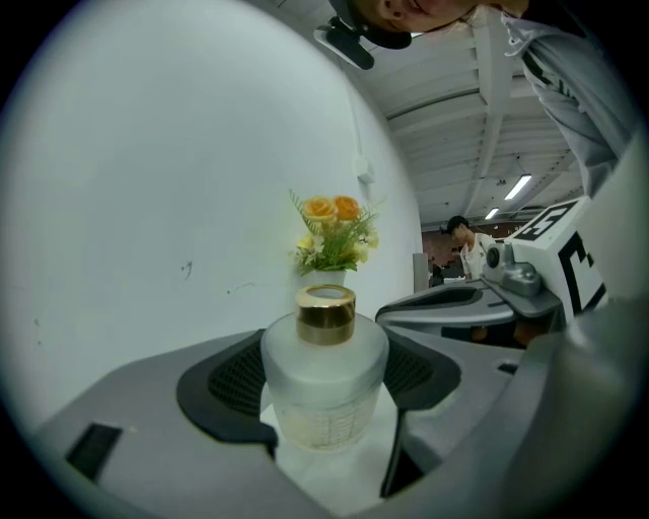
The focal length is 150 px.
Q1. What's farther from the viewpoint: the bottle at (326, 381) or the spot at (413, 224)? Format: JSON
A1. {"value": "spot at (413, 224)"}

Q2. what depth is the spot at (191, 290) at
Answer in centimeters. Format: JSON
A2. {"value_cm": 16.3}

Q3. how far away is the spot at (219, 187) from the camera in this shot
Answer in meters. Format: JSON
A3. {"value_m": 0.194}

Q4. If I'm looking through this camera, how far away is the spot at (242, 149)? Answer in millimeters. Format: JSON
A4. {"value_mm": 218}

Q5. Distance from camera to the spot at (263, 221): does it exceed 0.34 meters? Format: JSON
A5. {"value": false}

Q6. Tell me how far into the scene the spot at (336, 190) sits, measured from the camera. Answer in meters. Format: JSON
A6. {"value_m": 0.422}

